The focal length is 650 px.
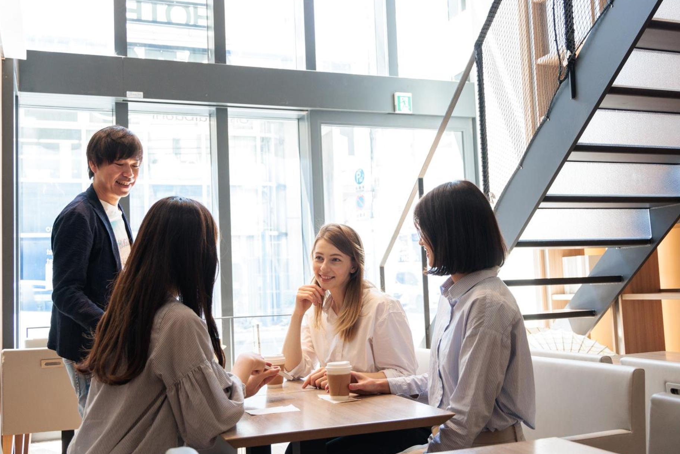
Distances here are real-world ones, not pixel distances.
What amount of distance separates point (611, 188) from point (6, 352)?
332 cm

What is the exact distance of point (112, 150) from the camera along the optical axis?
2.37 m

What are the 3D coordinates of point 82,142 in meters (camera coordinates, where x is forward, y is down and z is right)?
(4.86, -0.63, -1.93)

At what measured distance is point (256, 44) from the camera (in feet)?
18.2

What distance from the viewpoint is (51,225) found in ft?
15.4

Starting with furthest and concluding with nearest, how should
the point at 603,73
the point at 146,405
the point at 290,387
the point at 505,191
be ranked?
the point at 505,191, the point at 603,73, the point at 290,387, the point at 146,405

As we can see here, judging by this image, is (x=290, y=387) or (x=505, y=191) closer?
(x=290, y=387)

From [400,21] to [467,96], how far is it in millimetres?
982

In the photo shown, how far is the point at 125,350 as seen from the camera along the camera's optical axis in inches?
58.6

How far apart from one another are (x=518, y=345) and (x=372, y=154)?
4.14 meters

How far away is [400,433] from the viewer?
2160 millimetres

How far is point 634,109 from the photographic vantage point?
3175 millimetres

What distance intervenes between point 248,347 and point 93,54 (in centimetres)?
248

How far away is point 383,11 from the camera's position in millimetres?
6042

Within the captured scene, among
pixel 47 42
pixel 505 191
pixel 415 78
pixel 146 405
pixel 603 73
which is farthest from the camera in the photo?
pixel 415 78

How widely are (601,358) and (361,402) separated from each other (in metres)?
0.90

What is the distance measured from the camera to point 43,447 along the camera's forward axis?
445cm

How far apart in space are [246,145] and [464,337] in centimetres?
391

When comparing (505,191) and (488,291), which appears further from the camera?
(505,191)

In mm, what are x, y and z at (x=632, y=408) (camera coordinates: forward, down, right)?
(1872, 517, 834)

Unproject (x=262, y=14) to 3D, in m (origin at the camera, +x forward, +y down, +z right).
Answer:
(5.61, -1.83, -0.67)

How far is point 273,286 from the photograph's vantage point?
5286 millimetres

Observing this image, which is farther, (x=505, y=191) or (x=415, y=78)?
(x=415, y=78)
